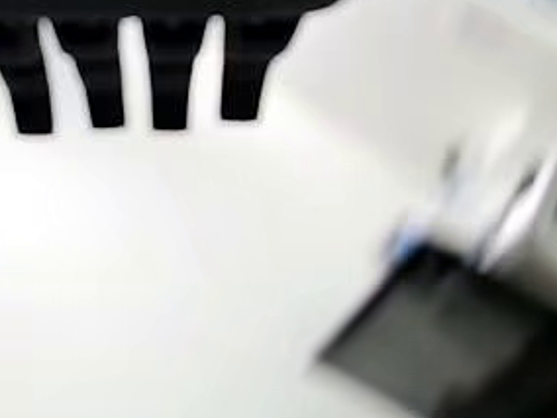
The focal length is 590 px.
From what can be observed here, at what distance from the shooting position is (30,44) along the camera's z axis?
10.3cm

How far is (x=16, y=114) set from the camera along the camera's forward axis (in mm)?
128

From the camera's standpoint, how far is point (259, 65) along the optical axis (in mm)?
119

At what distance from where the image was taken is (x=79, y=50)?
0.105 meters

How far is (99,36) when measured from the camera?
0.102 m
